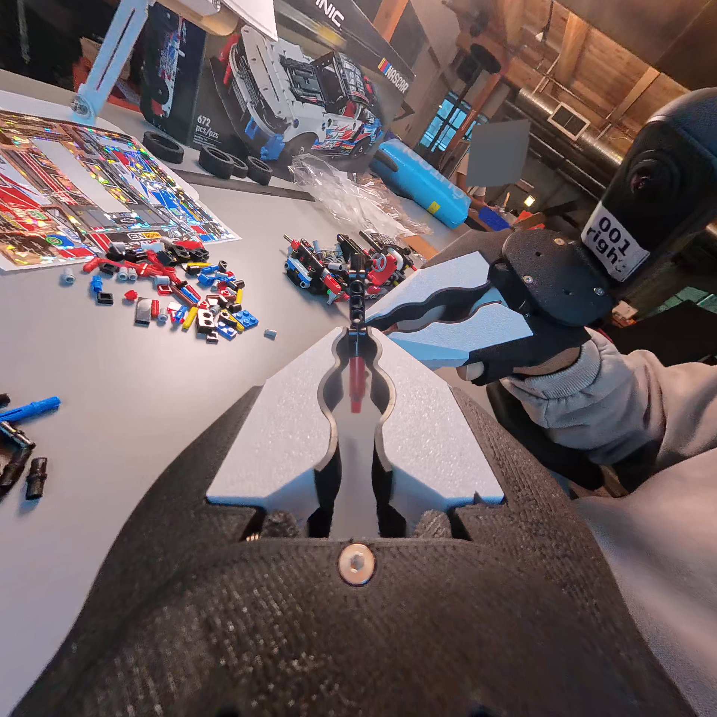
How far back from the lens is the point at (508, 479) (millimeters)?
68mm.
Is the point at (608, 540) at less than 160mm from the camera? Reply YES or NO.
NO
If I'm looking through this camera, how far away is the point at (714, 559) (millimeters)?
Roughly 200mm.
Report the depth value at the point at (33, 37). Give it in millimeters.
Roughly 1322mm.
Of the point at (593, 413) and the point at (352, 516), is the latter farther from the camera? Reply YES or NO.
NO
